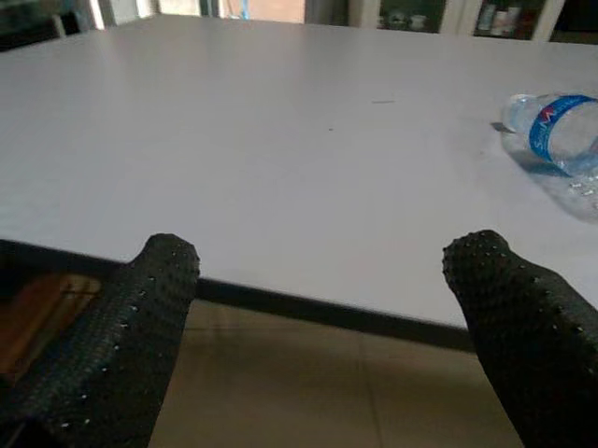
- camera-to-spot at (x=490, y=140) minus camera-to-spot at (x=537, y=147)? No need to be exact.
- Approximately 53 millimeters.
- camera-to-spot at (x=375, y=175) minus camera-to-spot at (x=542, y=384)? No need to be exact.
- Approximately 246 millimeters.
- camera-to-spot at (x=375, y=387) minus camera-to-spot at (x=175, y=219)? No need to be exact.
- Approximately 594 millimeters.
- camera-to-bottle at (x=556, y=135) minus camera-to-spot at (x=317, y=273)? No need to be exact.
- Approximately 74 millimeters.
